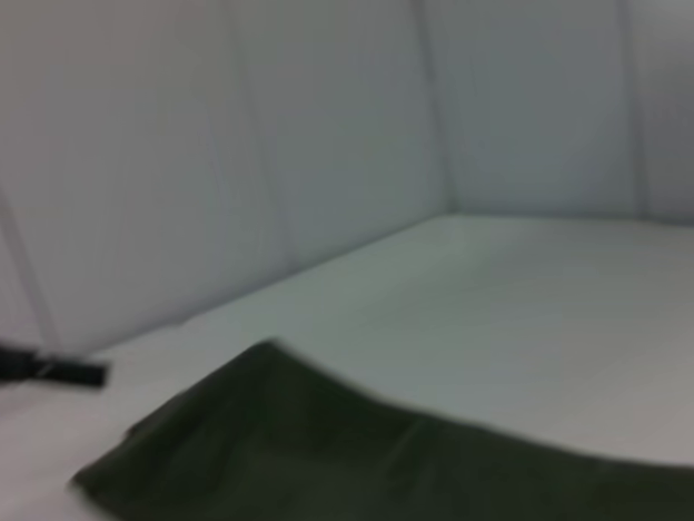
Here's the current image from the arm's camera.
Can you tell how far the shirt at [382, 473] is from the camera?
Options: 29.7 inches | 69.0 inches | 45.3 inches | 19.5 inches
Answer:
19.5 inches
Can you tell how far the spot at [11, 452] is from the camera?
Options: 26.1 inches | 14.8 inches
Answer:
26.1 inches
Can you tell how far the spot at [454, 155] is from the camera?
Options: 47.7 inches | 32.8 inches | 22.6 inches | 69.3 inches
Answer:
47.7 inches
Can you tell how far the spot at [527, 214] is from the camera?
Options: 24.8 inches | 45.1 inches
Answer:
45.1 inches
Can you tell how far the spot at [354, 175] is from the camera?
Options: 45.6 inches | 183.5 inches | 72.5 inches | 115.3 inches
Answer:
45.6 inches
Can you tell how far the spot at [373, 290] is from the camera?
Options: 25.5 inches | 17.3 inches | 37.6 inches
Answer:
37.6 inches
